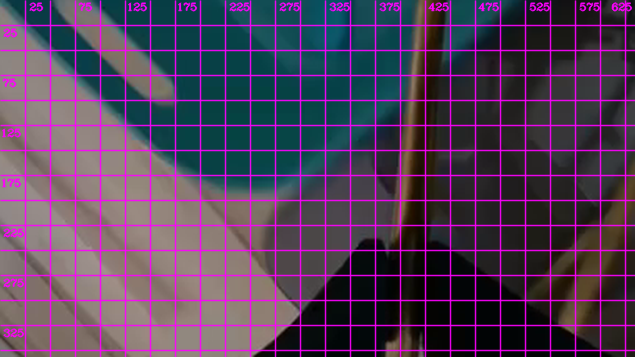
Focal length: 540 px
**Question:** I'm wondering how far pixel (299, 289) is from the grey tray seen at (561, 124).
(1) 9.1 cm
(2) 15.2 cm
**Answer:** 2

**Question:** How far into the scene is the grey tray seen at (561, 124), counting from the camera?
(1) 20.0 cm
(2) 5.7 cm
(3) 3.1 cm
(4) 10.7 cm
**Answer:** 1

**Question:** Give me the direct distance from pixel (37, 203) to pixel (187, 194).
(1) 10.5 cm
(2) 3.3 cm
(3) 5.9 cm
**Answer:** 1

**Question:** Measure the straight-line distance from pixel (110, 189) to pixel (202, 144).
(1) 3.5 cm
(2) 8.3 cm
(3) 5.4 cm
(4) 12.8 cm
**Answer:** 4

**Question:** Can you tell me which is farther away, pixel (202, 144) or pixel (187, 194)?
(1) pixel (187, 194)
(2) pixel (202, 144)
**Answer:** 1

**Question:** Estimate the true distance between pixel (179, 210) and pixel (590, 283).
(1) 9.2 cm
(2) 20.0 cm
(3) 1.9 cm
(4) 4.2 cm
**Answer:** 2

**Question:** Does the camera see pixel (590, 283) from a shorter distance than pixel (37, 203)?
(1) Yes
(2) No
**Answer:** 1

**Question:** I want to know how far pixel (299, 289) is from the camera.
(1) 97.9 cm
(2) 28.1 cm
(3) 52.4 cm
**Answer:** 2

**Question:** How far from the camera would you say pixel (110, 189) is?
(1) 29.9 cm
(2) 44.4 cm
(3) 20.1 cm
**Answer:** 1

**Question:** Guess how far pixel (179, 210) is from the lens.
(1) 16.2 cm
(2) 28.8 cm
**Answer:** 2

